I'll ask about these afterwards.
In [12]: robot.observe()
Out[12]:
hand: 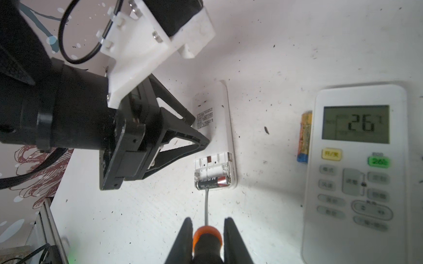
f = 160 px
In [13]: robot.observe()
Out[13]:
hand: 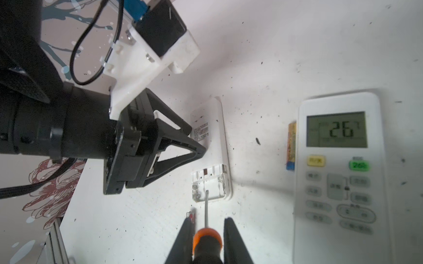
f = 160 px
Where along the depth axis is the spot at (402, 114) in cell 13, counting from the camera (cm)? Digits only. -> 12.3
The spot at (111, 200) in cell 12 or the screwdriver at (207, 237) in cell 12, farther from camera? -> spot at (111, 200) in cell 12
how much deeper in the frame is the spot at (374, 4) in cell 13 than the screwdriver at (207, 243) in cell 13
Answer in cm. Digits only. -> 8.5
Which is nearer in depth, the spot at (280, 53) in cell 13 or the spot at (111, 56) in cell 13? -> spot at (111, 56) in cell 13
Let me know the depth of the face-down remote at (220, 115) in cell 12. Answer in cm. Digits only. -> 19.7
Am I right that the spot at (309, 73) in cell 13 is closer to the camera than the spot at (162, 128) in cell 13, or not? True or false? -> false
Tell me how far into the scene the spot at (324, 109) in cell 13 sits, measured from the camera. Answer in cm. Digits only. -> 14.0
